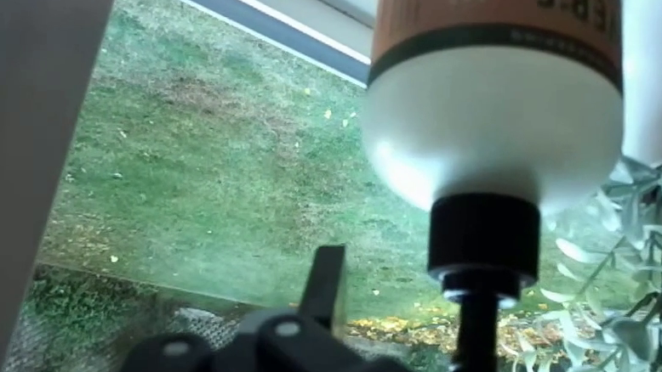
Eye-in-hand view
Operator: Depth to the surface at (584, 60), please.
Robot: 13.8 centimetres
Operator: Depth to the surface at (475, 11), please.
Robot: 14.1 centimetres
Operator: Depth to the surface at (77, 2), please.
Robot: 16.1 centimetres
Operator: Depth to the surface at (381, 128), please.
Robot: 15.7 centimetres
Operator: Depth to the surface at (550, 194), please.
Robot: 15.0 centimetres
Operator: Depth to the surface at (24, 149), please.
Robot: 14.4 centimetres
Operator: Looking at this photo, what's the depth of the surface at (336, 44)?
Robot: 25.6 centimetres
